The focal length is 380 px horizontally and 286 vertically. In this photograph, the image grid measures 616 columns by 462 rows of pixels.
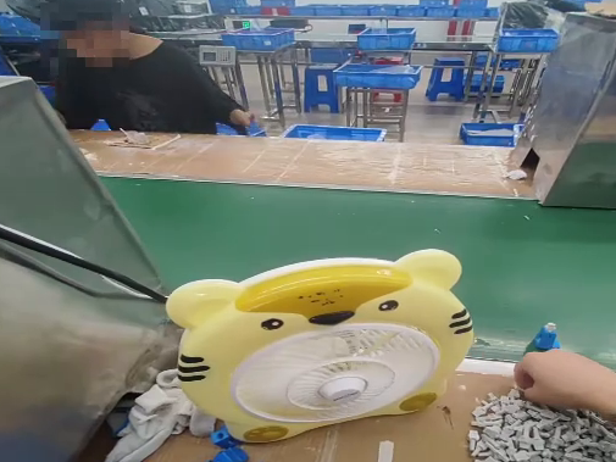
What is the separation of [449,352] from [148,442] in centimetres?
33.9

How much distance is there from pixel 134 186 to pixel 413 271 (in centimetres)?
110.2

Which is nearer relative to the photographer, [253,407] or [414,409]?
[253,407]

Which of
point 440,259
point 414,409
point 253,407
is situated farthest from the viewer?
point 414,409

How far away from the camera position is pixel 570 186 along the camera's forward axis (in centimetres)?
81.3

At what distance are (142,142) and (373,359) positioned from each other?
4.176ft

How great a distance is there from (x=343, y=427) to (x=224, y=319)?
0.27 meters

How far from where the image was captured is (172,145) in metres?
1.36

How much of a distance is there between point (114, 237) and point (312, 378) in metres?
0.24

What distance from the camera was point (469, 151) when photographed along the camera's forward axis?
118.8 cm

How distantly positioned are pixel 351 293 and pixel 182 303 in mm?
110

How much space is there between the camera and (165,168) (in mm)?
1173

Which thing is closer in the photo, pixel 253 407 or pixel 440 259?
pixel 440 259

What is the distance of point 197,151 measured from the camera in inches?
51.48

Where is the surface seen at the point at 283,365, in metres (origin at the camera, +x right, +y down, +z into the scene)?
(-0.020, 0.140, 0.283)

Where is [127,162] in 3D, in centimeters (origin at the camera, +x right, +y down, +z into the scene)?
(-49.6, -23.1, 122.4)

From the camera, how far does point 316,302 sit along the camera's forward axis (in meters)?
0.24

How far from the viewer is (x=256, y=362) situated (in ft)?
0.91

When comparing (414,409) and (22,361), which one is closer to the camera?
(22,361)

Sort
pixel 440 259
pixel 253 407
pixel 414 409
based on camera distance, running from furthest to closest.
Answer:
pixel 414 409 → pixel 253 407 → pixel 440 259

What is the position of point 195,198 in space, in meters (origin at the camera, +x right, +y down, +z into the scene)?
(-0.308, -0.106, 1.175)

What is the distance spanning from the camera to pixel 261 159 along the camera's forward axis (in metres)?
1.20

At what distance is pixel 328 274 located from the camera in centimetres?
24.5
